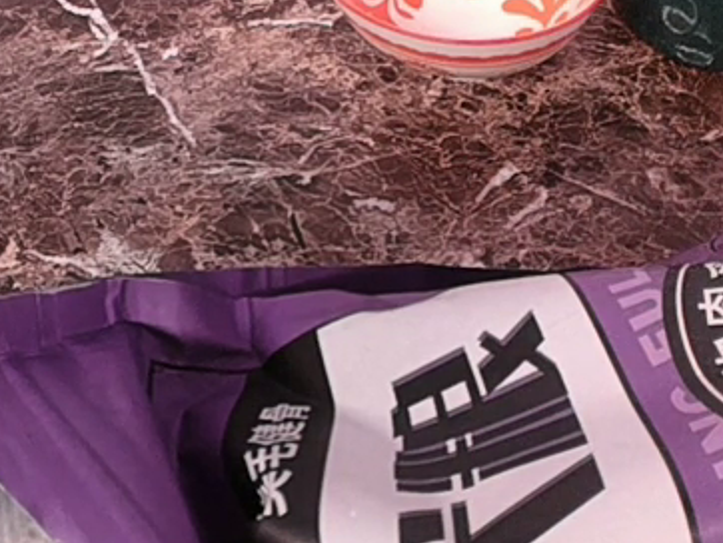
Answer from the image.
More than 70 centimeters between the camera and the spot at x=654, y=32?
No.
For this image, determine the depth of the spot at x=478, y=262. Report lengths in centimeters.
25 centimeters.
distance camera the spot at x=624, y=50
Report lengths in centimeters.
29 centimeters.
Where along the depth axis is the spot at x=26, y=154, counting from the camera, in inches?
12 inches.
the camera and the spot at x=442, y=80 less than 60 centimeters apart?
Yes.
